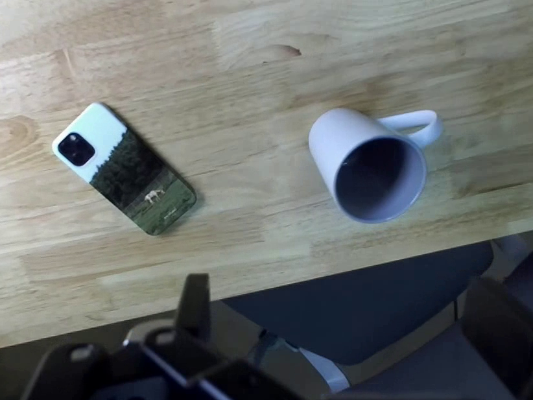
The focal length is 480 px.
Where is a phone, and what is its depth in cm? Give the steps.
Pixel: (100, 148)
Opposite edges: (72, 122), (177, 218)
Apparent size = sqrt((177 - 72)**2 + (218 - 122)**2) = 142 px
Real size ~ 14.6 cm
Distance = focal length * real size / apparent size = 480 * 14.6 / 142 = 49.4 cm
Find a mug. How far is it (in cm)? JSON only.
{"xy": [367, 156], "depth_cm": 52.0}
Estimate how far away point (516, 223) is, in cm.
60.7
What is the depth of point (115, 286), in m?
0.583
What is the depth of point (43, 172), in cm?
50.5
